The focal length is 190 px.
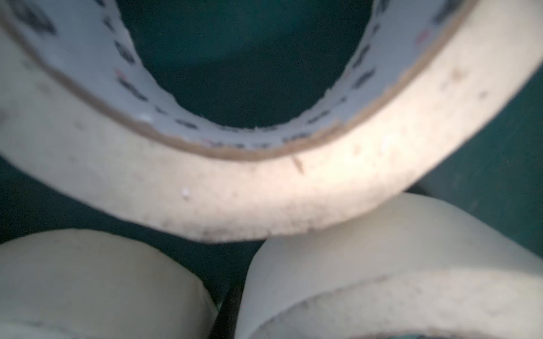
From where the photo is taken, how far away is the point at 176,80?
0.191 ft

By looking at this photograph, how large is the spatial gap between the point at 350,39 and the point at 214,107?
0.045 metres

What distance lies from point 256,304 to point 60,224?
3.43 inches

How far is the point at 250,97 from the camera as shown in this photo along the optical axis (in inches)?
2.39

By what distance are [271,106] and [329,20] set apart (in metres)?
0.027

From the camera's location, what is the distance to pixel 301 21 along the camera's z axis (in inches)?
2.12

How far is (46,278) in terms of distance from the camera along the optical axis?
0.064 m

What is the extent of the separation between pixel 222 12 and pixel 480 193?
0.115m

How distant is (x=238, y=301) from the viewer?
0.277 ft

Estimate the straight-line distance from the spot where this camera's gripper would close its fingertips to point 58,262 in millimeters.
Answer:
84

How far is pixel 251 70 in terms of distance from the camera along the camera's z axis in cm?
5.8

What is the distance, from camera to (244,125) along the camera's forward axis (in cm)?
6.4

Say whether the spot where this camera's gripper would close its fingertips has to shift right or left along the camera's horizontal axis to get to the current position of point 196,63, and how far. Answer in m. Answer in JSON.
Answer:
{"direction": "left", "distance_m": 0.022}

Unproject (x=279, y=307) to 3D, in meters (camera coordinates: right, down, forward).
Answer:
(0.003, 0.034, 0.052)

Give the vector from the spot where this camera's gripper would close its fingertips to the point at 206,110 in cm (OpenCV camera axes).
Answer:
(-2.0, -7.0, -3.4)

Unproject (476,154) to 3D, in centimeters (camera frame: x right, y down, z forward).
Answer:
(7.9, -0.8, 7.2)

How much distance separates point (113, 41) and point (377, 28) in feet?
0.227

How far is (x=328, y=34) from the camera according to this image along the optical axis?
2.18 inches

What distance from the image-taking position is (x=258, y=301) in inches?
2.41

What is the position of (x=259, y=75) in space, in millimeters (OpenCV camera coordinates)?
(-3, -29, 58)

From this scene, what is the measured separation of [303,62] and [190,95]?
0.036 m

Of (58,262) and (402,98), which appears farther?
(58,262)
